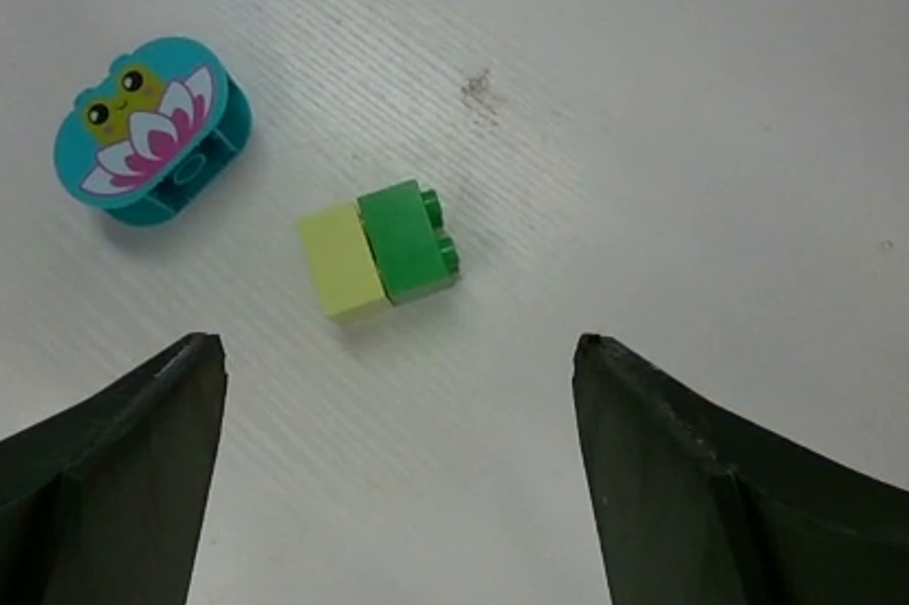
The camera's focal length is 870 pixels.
Figure out whether the pale yellow-green lego lies left or right of the hand.
Answer:
left
Is the gripper going to be short of the pale yellow-green lego even after moving 0.2 metres in the direction it points?
Answer:
No.
